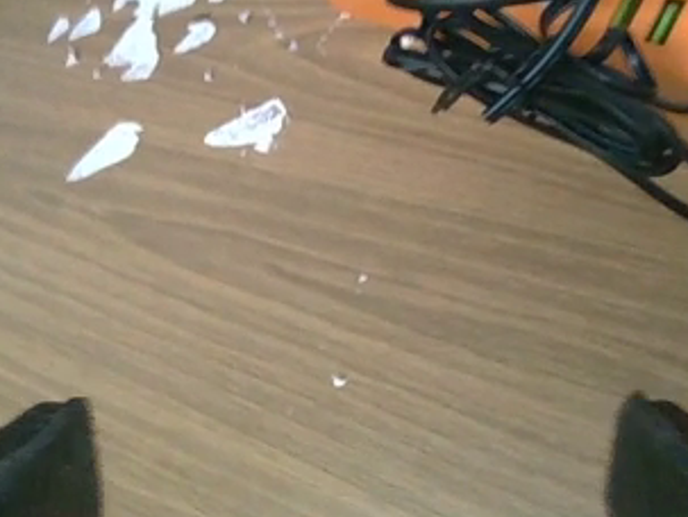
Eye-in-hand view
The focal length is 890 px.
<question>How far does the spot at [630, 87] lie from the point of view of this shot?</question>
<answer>16.8 cm</answer>
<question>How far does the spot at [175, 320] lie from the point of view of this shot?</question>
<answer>28.2 cm</answer>
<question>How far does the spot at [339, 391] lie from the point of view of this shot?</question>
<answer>24.5 cm</answer>
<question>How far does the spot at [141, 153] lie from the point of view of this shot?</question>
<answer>31.1 cm</answer>
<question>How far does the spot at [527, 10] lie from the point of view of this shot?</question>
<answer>19.9 cm</answer>
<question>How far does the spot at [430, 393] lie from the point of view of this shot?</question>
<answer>23.2 cm</answer>
